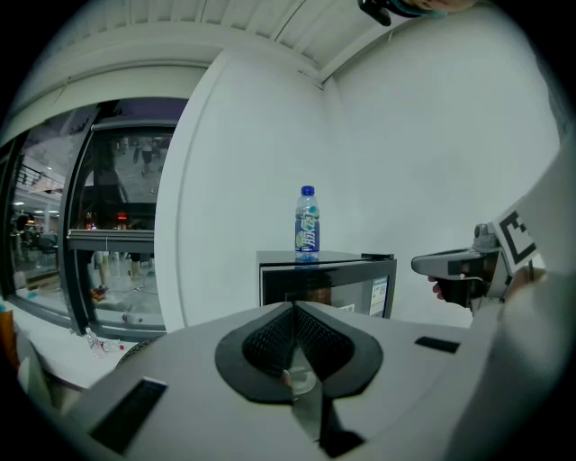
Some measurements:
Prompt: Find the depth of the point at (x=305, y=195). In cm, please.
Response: 38.3 centimetres

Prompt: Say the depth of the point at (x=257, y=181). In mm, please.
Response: 654 millimetres

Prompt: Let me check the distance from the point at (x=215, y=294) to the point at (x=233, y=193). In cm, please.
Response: 47.4 centimetres

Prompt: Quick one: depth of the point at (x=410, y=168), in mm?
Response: 540 millimetres

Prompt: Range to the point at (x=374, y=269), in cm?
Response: 30.2 centimetres

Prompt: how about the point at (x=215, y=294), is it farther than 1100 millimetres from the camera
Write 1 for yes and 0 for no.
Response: 0

